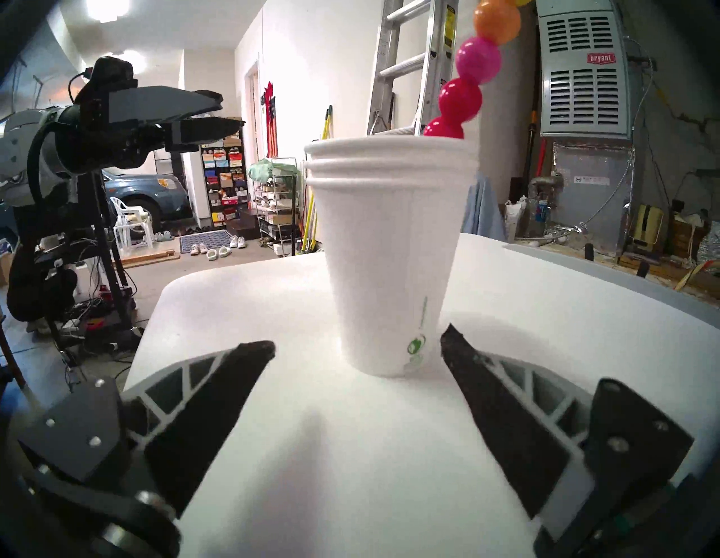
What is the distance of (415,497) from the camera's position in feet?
0.310

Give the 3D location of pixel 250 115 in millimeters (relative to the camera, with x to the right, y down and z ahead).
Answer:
(-1736, -2588, 4244)

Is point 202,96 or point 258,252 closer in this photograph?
point 202,96

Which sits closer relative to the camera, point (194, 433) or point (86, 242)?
point (194, 433)

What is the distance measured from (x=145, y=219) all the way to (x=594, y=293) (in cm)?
518.5

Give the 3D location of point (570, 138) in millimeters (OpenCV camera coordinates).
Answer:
(859, -537, 949)

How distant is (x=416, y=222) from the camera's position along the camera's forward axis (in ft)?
0.373

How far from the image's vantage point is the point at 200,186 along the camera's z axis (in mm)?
4862

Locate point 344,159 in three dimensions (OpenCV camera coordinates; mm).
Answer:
(-4, -44, 106)

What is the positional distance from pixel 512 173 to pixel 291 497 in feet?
5.704

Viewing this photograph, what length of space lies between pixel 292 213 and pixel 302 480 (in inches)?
119.21

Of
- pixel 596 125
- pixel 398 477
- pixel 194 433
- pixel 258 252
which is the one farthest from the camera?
pixel 258 252

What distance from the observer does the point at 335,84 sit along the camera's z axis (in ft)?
6.776

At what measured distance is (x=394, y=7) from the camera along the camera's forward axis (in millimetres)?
1169

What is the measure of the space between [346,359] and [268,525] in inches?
3.97

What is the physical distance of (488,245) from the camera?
40.7cm

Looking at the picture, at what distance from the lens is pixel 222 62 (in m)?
4.307

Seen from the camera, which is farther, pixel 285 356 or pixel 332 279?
pixel 285 356

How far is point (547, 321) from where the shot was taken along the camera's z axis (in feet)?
0.674

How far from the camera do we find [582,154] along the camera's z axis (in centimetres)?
100.5

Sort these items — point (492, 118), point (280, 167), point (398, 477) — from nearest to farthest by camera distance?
point (398, 477)
point (492, 118)
point (280, 167)

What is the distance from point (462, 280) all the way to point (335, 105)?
2316mm

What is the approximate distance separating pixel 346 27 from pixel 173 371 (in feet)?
8.246
